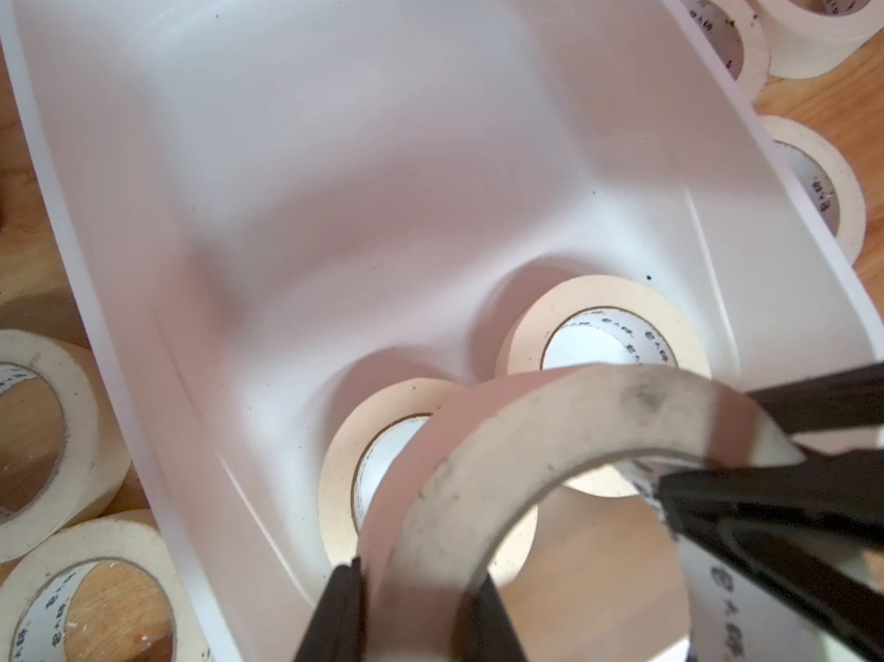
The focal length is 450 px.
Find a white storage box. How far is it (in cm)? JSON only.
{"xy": [347, 141], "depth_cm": 31.3}
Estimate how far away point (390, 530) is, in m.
0.080
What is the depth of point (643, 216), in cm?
30.4
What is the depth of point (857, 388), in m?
0.081
